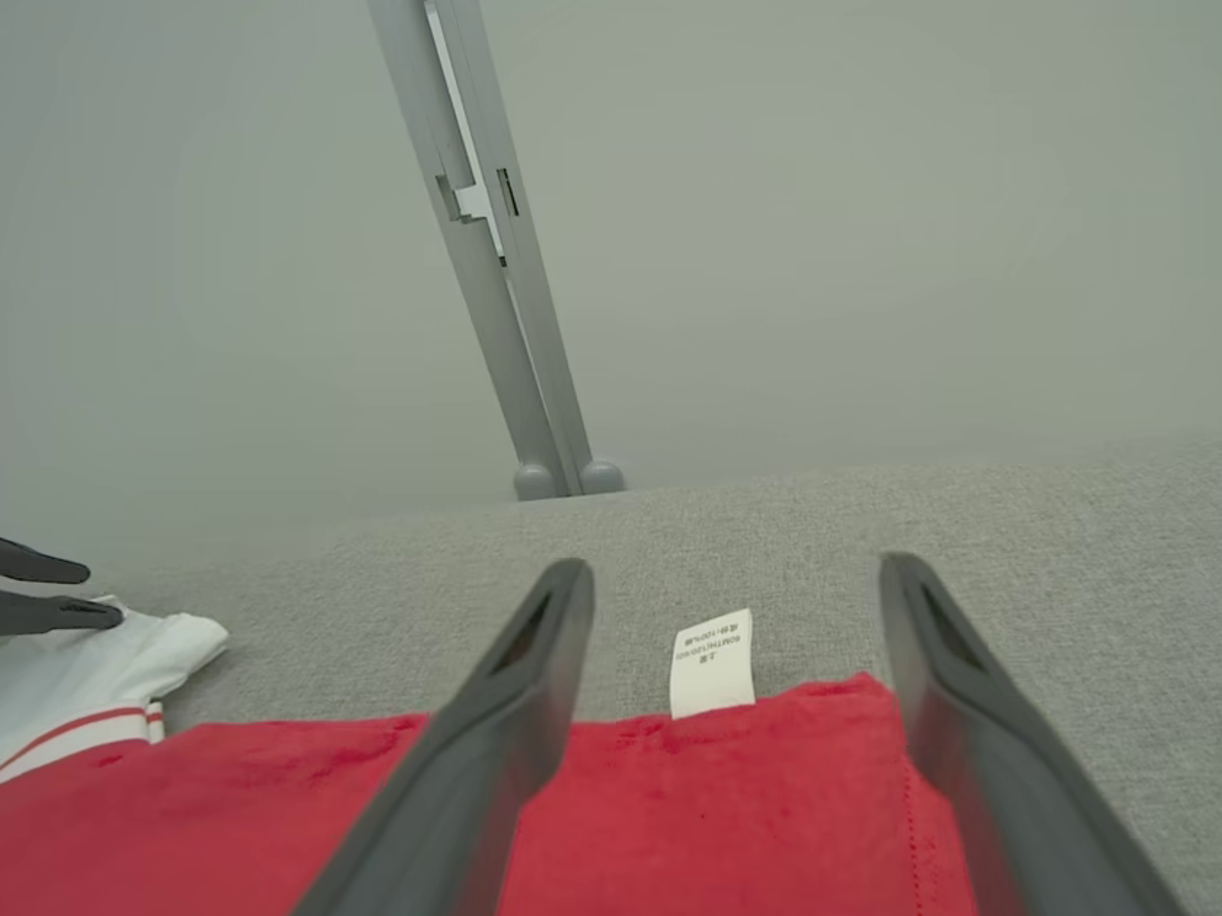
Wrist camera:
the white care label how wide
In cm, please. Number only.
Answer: 2.5
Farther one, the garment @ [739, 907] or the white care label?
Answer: white care label
